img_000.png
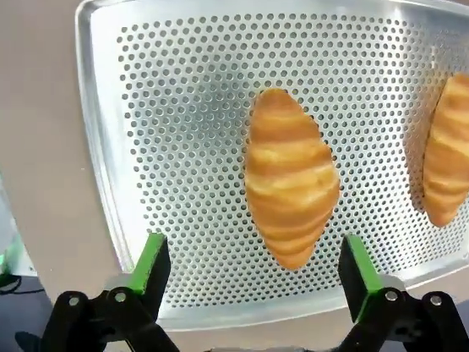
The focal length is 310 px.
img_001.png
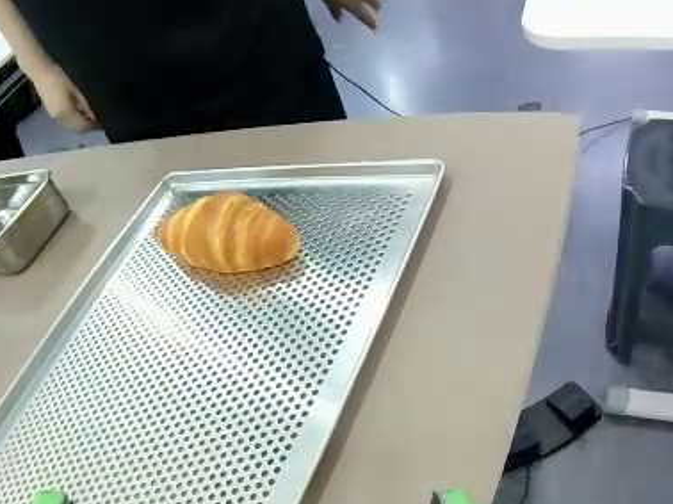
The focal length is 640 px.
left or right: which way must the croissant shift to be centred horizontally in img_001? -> right
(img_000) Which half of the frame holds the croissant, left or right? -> right
